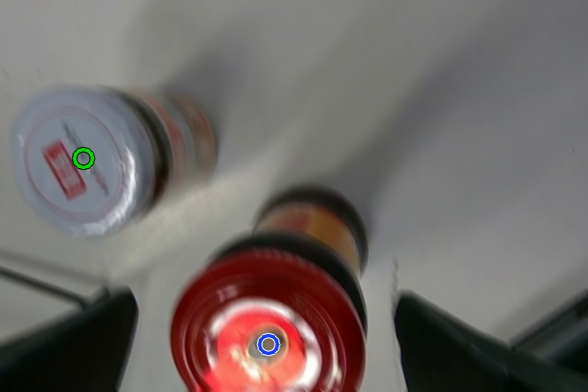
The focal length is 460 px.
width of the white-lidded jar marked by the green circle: 57 mm
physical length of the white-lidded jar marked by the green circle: 103 mm
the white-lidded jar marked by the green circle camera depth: 184 mm
